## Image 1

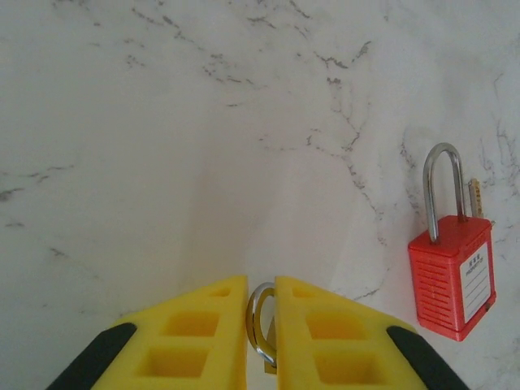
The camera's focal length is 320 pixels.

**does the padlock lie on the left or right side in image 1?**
right

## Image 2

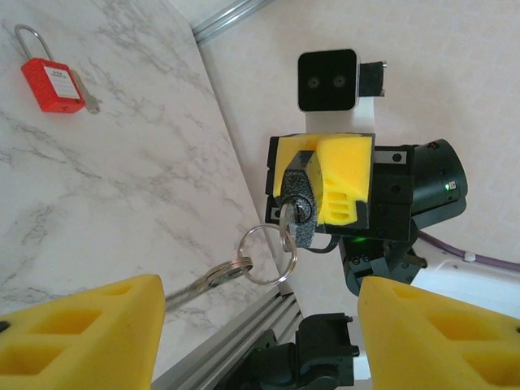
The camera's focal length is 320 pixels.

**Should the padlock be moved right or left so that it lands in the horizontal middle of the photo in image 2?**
right

